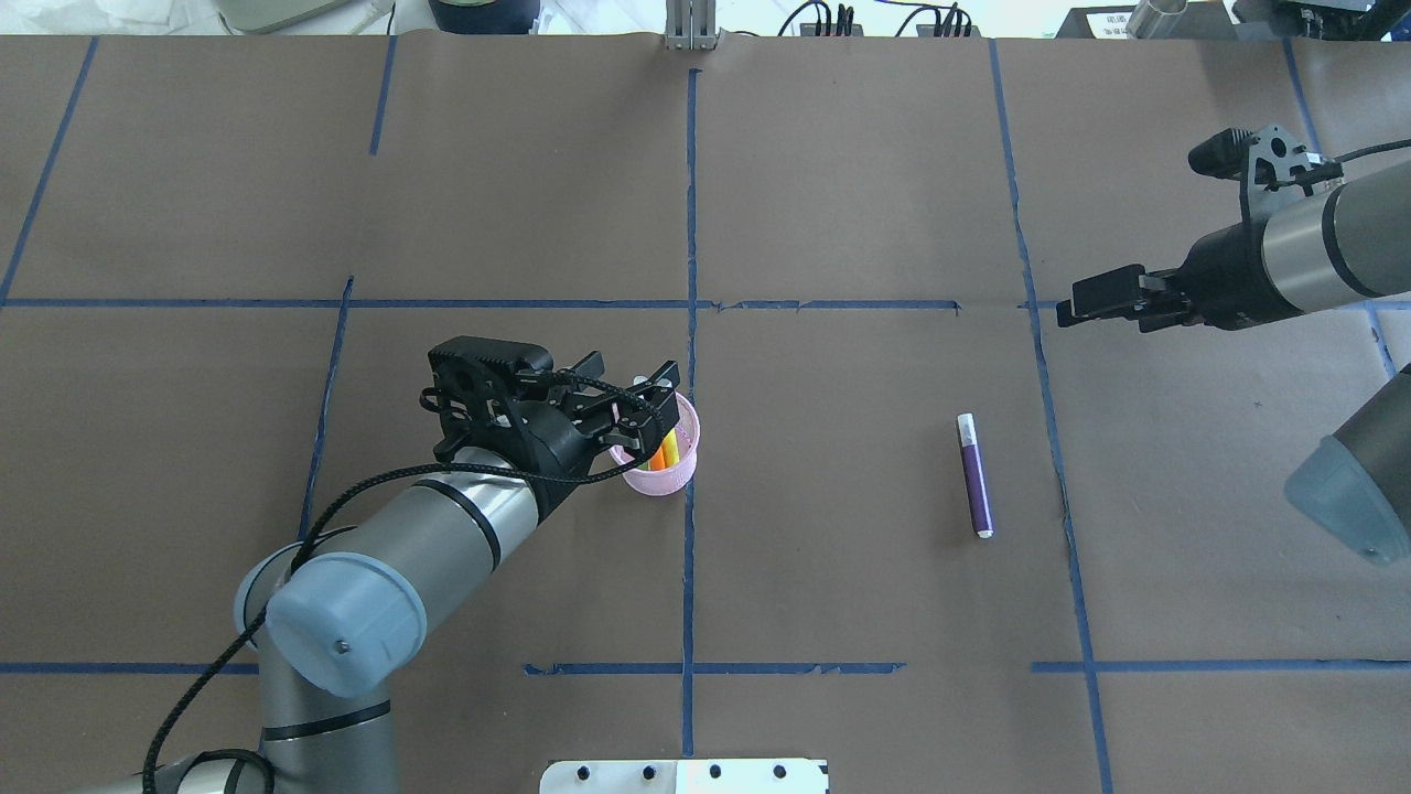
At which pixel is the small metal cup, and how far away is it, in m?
(1151, 19), 1.073 m
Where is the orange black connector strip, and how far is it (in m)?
(818, 29), 1.130 m
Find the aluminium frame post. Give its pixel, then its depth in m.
(688, 24), 0.992 m
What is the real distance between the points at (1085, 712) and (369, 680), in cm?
65.4
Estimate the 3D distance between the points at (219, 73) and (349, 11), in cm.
26.4
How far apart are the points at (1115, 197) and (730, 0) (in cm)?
64.4
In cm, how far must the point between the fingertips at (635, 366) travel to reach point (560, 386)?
7.7
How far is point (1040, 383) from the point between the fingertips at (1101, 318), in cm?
18.9
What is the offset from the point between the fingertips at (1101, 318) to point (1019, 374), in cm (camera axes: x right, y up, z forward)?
0.1, -4.5, 18.5
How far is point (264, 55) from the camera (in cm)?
102.7
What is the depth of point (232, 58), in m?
1.023
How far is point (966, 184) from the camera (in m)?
0.969
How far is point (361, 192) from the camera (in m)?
0.945
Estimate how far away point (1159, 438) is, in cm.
84.9
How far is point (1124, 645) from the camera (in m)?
0.767
